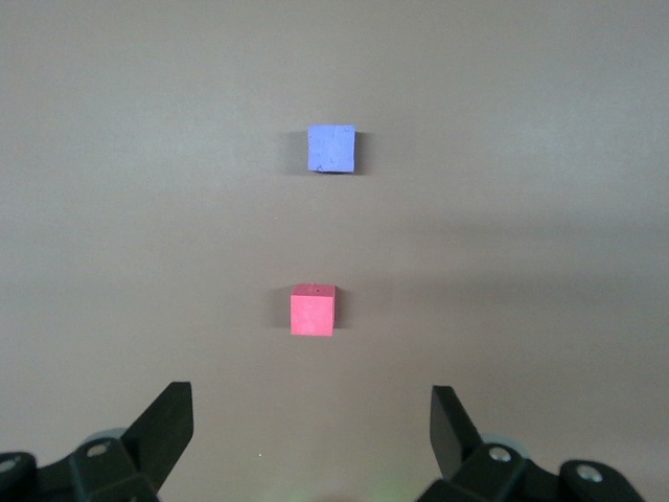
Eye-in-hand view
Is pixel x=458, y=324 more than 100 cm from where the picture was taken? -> no
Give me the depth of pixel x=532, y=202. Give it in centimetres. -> 59.1 cm
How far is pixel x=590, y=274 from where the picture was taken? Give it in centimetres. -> 60.8 cm
